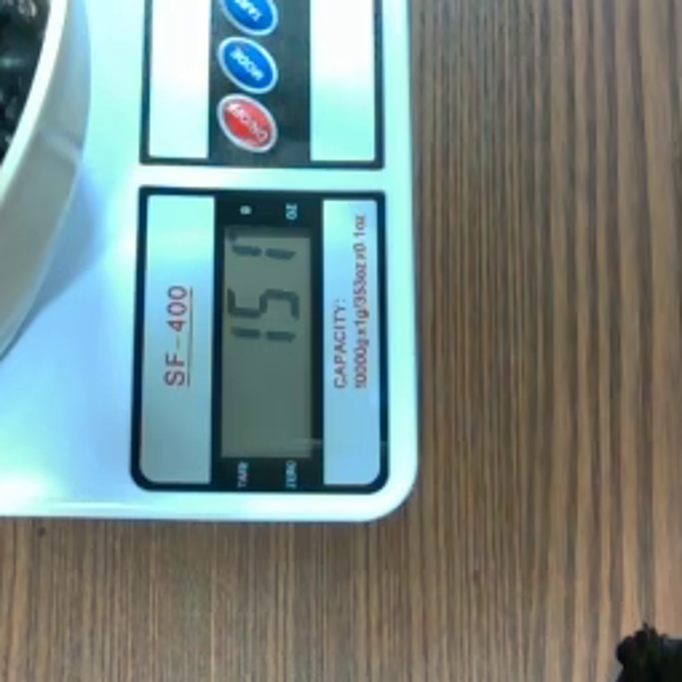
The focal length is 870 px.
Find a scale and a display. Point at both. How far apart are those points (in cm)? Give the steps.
Scale: at (196, 394), depth ≈ 19.1 cm
Display: at (268, 250), depth ≈ 19.6 cm
Gap across the image ≈ 3.6 cm
Depth gap = 19.6 − 19.1 = 0.5 cm
Distance = √(gap across the image² + depth gap²) = √(3.6² + 0.5²) = 3.6 cm
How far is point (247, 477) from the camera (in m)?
0.189
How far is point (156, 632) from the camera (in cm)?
20.4
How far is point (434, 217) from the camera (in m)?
0.212
